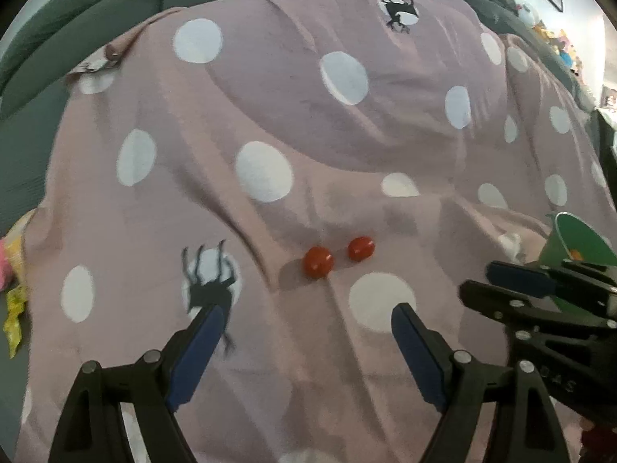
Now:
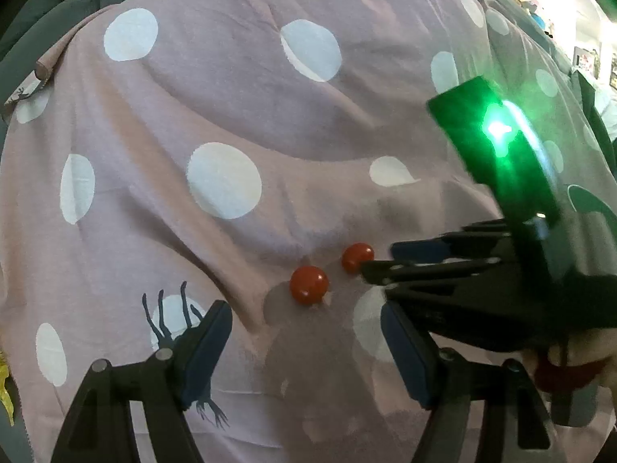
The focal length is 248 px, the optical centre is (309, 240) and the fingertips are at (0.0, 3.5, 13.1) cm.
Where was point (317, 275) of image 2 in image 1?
[326, 256]
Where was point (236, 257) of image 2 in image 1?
[264, 231]
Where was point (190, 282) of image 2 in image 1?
[227, 242]
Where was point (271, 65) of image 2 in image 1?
[310, 86]
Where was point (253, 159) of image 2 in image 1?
[287, 159]
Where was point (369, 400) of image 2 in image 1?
[353, 358]
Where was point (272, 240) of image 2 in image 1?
[294, 222]
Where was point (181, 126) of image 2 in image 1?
[233, 124]
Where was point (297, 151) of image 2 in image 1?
[323, 157]
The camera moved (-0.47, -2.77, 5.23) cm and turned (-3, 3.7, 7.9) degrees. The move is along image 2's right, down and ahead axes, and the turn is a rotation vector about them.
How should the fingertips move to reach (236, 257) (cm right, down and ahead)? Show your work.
Same point in image 1: (264, 231)
Lens distortion: small
Corrected for the turn = (264, 231) rotated by (3, -3.7, -7.9) degrees = (245, 225)
Parallax in y = 225 - 257 = -32 px
Pixels from centre = 225 - 240 = -15 px
Depth = (focal length * move down - pixels from centre * move ahead) / parallax = (248 * (-2.77) - (-15) * 5.23) / (-32) = (-686.96 - (-78.45)) / (-32) = -608.51 / (-32) = 19.0 cm
Right of the camera: about -5.8 cm
Down from the camera: about 1.4 cm
From the fingertips = (right, down, depth) - fingertips = (-5.8, 1.4, 19.0) - (0.0, 3.5, 13.1) = (-5.8, -2.1, 5.9) cm
Is that point where the fingertips would close? no
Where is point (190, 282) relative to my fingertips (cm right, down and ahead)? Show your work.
Same point in image 1: (227, 242)
Lens distortion: too large to triangulate
Estimated depth: about 15.5 cm
Right of the camera: about -8.2 cm
Down from the camera: about 2.9 cm
From the fingertips = (right, down, depth) - fingertips = (-8.2, 2.9, 15.5) - (0.0, 3.5, 13.1) = (-8.2, -0.6, 2.4) cm
Is that point where the fingertips would close? no
